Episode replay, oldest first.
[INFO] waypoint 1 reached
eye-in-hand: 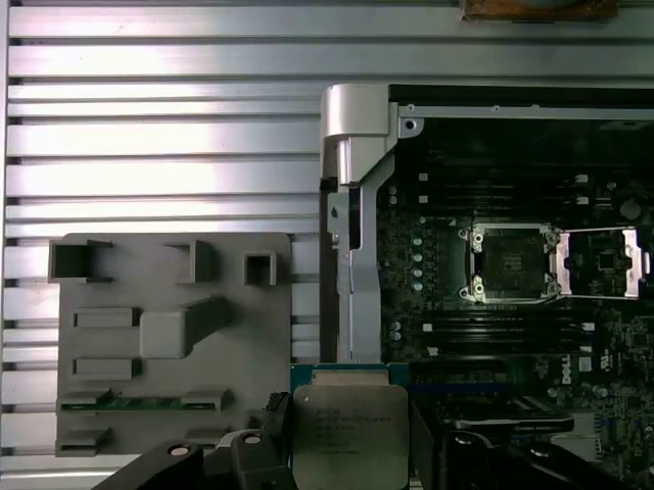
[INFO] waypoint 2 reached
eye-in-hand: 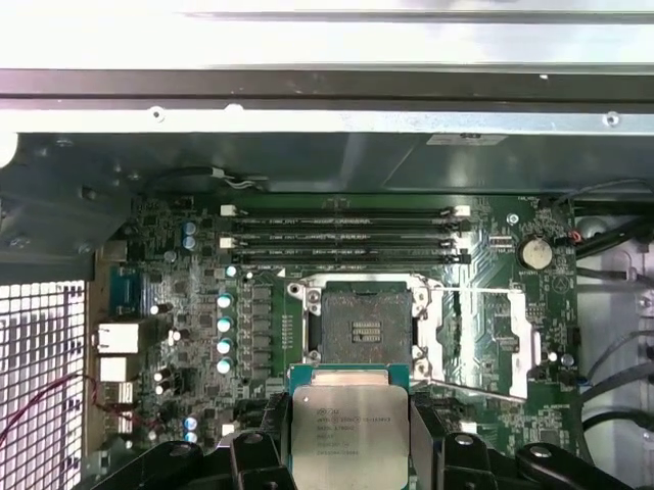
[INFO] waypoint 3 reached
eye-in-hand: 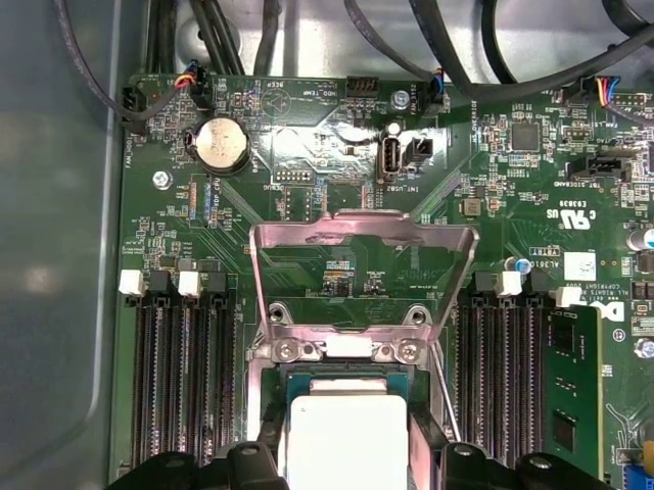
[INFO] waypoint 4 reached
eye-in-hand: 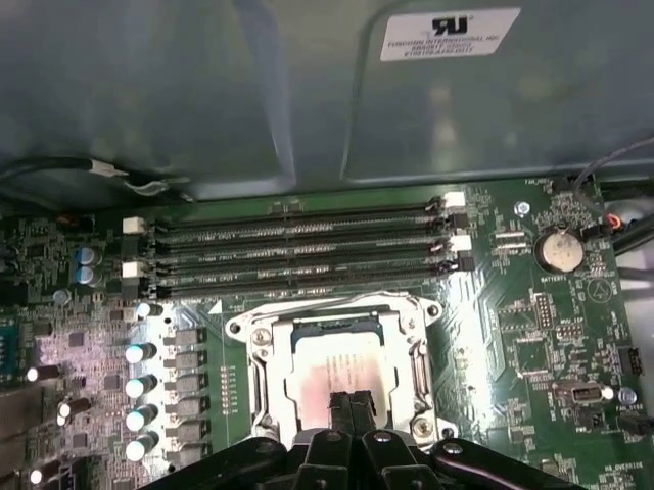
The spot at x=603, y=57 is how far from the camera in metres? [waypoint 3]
0.154m
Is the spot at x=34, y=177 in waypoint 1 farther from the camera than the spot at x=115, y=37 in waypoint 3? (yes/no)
yes
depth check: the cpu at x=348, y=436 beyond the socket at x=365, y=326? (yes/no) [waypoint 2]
no
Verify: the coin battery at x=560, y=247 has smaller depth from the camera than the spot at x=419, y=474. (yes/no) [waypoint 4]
no
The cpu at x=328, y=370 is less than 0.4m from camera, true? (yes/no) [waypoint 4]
yes
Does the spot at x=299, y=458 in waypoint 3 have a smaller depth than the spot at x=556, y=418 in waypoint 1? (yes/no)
yes
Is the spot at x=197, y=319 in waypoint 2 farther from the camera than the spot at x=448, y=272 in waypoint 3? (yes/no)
yes
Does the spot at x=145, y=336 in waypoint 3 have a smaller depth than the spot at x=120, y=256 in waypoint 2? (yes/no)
yes
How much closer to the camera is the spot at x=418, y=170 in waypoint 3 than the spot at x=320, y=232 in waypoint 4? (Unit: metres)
0.034m
